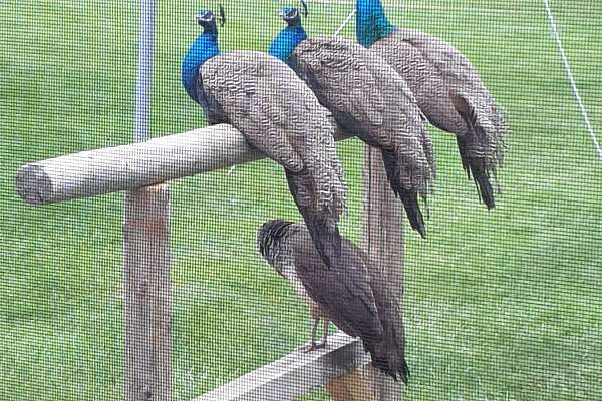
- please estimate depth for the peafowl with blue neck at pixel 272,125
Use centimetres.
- The distance from the camera to the peafowl with blue neck at pixel 272,125 is 435 cm.
